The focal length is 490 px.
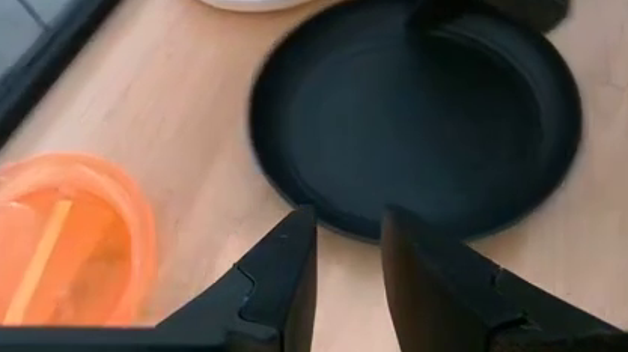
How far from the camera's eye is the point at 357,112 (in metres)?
0.315

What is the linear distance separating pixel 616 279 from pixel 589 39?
171 mm

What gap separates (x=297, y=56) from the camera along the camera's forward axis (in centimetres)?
33.4

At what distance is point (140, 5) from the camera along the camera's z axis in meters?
0.404

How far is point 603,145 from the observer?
292mm

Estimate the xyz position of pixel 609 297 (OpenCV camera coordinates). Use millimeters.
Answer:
(148, 60, 249)

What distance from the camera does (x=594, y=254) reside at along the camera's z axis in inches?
10.25

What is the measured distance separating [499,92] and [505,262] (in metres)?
0.110

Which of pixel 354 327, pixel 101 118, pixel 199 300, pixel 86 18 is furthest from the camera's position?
pixel 86 18

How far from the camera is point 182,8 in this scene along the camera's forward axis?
397mm

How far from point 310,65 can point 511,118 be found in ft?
0.441

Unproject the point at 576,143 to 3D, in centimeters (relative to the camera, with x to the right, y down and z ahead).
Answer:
(14.4, -1.8, 26.9)

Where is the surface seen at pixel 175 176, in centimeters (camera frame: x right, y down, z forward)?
(-9.0, 0.0, 31.4)

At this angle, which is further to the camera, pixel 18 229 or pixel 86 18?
pixel 86 18

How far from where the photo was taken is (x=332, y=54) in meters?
0.339

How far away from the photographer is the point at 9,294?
284 millimetres

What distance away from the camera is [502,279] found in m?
0.072

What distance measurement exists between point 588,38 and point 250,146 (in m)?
0.244

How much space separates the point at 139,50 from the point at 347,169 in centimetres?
20.1

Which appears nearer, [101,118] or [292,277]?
[292,277]

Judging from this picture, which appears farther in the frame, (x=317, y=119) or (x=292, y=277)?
(x=317, y=119)

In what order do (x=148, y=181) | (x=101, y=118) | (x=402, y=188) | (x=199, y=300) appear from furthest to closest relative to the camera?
1. (x=101, y=118)
2. (x=148, y=181)
3. (x=402, y=188)
4. (x=199, y=300)

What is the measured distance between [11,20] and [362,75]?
6.606 ft
